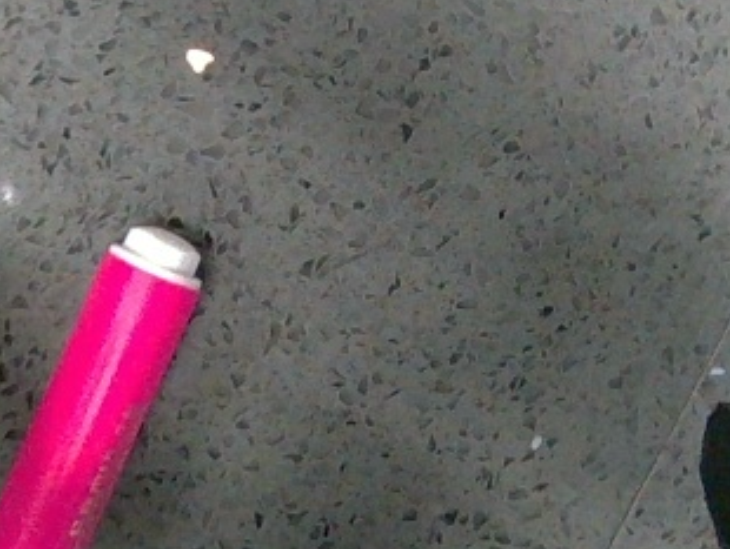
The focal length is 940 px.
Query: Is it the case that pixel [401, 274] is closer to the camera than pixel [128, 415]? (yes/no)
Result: no
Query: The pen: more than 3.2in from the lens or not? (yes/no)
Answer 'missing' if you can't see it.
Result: yes
